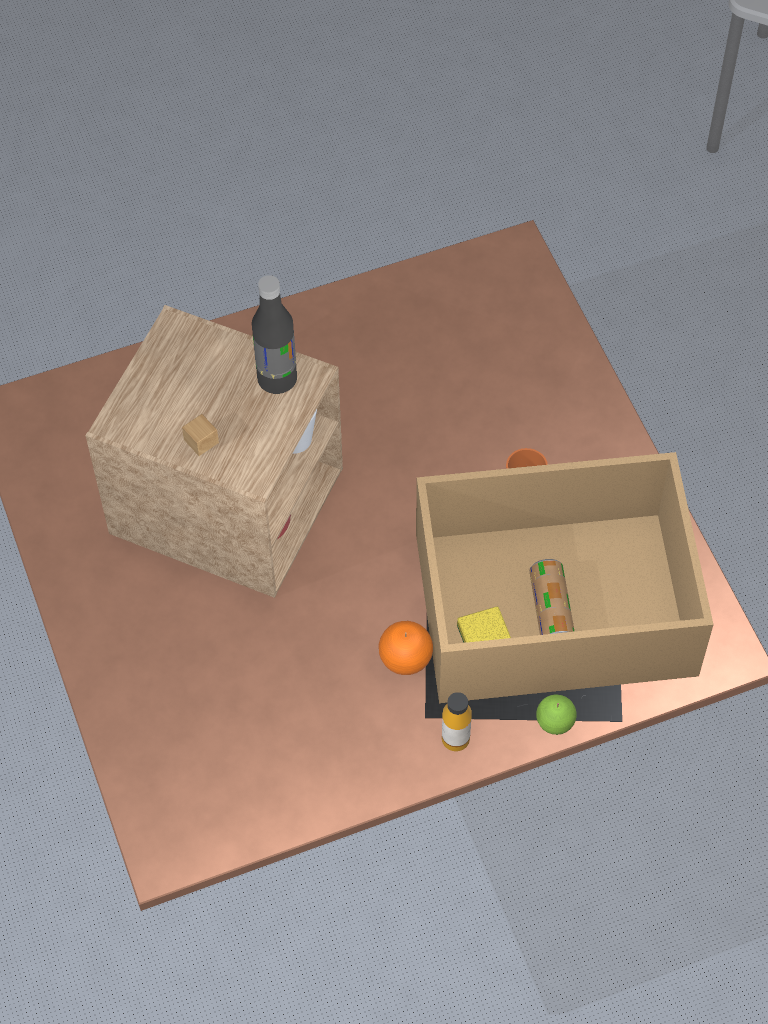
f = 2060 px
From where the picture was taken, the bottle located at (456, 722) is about 301 centimeters away.
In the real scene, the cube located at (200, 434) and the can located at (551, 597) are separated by 60 centimeters, point to point.
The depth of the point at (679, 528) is 313 centimeters.
